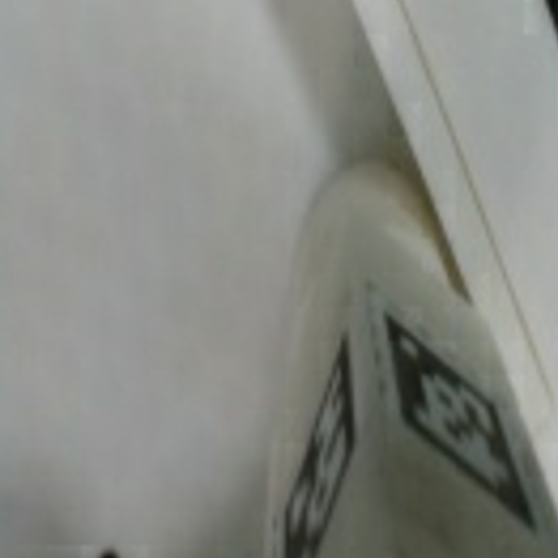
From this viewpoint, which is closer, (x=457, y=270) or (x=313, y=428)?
(x=313, y=428)

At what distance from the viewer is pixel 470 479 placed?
8.1cm

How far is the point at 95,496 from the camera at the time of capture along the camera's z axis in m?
0.168

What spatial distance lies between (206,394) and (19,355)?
0.042 metres

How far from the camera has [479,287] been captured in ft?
0.416

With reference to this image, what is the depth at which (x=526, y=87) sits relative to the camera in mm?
118

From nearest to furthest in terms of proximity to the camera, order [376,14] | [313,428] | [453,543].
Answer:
1. [453,543]
2. [313,428]
3. [376,14]

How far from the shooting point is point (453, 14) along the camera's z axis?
116mm

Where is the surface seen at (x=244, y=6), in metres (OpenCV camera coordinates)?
(-0.007, -0.032, 0.144)

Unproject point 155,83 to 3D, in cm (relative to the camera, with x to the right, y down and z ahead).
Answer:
(-2.6, -2.4, 14.7)

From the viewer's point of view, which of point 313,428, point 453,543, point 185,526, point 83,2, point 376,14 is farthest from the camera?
point 185,526

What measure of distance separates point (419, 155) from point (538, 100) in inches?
0.89

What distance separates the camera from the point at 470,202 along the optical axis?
0.405ft

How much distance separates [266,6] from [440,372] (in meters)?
0.067

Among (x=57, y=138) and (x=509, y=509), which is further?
(x=57, y=138)

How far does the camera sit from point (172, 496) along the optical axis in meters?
0.168

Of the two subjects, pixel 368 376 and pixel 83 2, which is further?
pixel 83 2

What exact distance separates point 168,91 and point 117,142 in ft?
0.042

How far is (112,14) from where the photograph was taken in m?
0.145

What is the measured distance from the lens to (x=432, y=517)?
0.228 feet

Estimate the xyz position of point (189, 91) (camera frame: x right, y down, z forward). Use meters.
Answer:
(-0.019, -0.023, 0.148)

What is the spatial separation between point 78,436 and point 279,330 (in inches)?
1.92

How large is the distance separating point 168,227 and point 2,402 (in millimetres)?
45
